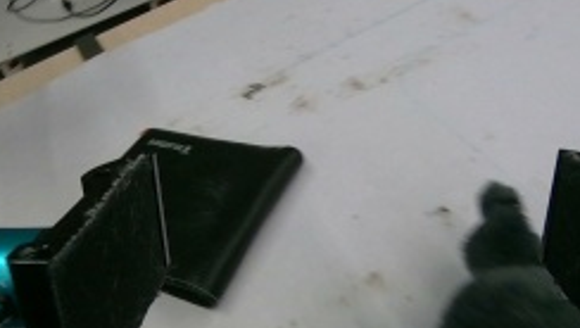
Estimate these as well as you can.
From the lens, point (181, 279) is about 24.1 cm away.
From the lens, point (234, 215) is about 26.2 cm away.
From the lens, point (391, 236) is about 24.8 cm away.
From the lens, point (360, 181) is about 27.9 cm away.
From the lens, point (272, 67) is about 37.9 cm away.
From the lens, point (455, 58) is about 33.7 cm away.
